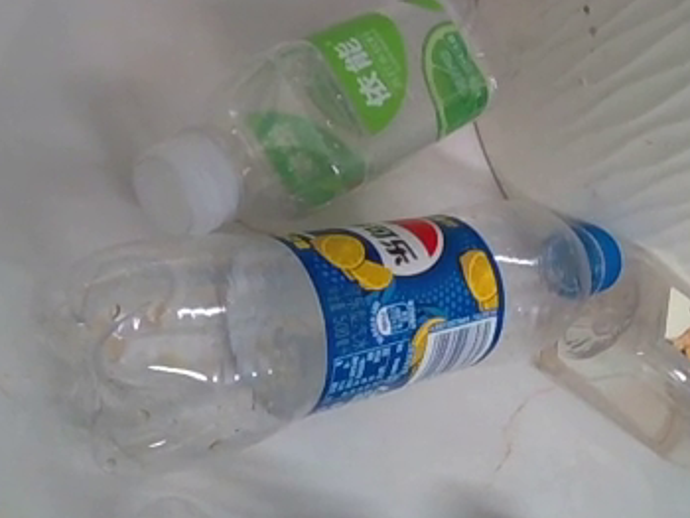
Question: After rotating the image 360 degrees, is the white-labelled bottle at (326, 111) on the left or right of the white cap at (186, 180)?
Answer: right

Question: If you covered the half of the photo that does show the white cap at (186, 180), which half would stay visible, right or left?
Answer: right

